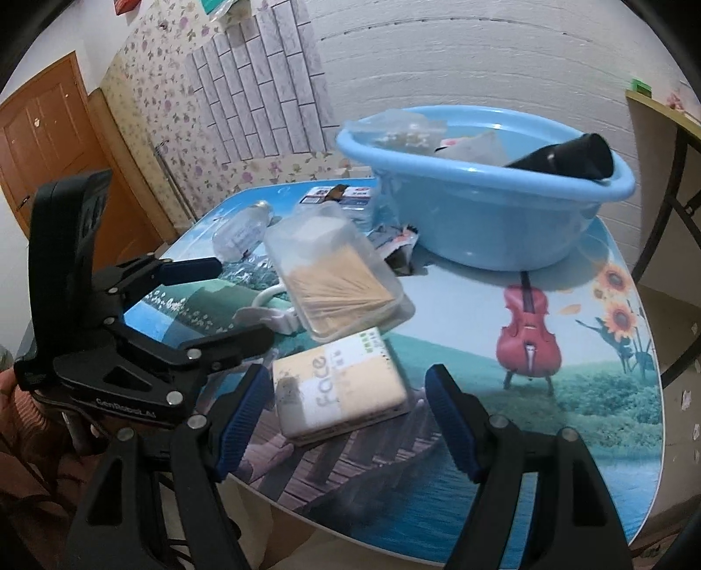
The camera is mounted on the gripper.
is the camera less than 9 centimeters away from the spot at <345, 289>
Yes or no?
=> no
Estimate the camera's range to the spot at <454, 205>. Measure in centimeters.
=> 13.9 centimeters
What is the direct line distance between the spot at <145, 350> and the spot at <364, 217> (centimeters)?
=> 20.6 centimeters
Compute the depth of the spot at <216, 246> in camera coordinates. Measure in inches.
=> 9.9 inches
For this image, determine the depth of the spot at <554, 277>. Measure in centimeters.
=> 16.6 centimeters
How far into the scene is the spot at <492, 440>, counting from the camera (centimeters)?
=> 6.4 centimeters
